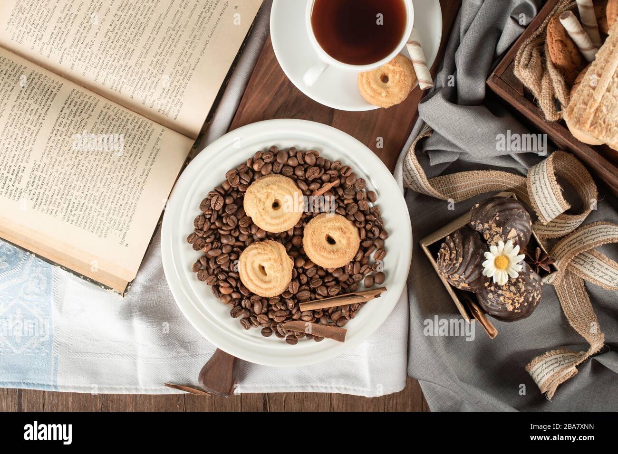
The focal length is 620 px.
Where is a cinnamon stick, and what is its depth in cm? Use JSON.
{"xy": [343, 299], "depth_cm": 56.1}
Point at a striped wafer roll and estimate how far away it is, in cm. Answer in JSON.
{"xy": [419, 61], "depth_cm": 53.8}
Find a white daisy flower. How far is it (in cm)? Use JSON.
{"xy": [502, 262], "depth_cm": 51.2}
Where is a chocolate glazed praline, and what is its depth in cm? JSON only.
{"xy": [512, 296], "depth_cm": 51.3}
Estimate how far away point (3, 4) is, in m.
0.580
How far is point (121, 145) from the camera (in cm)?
58.4
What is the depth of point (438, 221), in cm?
60.4
